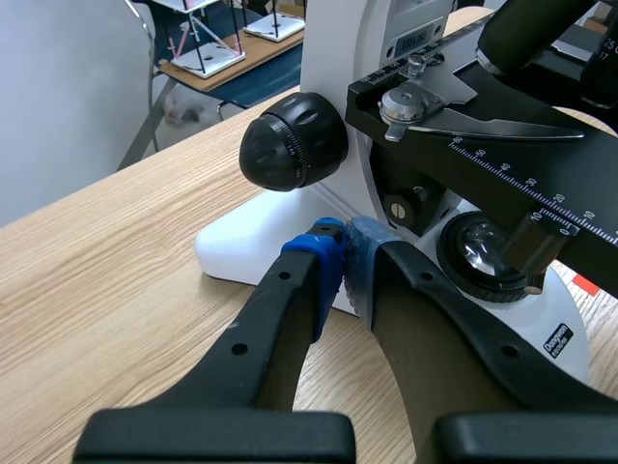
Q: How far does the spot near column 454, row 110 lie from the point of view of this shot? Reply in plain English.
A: Around 0.150 meters.
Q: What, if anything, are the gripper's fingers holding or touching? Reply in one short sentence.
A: The blue-tipped fingers are closed together in front of the microscope, and no held object can be clearly seen between them.
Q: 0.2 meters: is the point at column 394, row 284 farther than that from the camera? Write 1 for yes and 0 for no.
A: 0
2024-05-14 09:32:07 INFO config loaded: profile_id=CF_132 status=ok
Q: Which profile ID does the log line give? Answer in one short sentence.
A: The profile ID is CF_132.
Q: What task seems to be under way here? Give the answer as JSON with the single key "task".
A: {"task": "operating or handling a part of a microscope with the gripper"}
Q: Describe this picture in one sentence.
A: A gripper with dark arms and blue fingertips reaches toward a white and black microscope on a light wooden table, with a chair holding some small items in the background.
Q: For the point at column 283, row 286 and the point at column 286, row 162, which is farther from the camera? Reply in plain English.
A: the point at column 286, row 162
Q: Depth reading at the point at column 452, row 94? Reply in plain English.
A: That's 0.156 meters.
